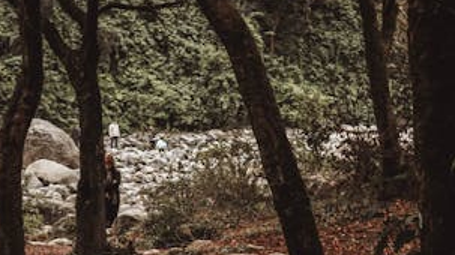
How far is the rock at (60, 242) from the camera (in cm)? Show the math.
Edges: (48, 242), (73, 242)
Actual size ≈ 38.9 cm
Size in pixels = 73 − 48 = 25 px
Focal length ≈ 670 px
Depth = focal length × actual size / size in pixels = 670 × 38.9 / 25 = 1042.5 cm
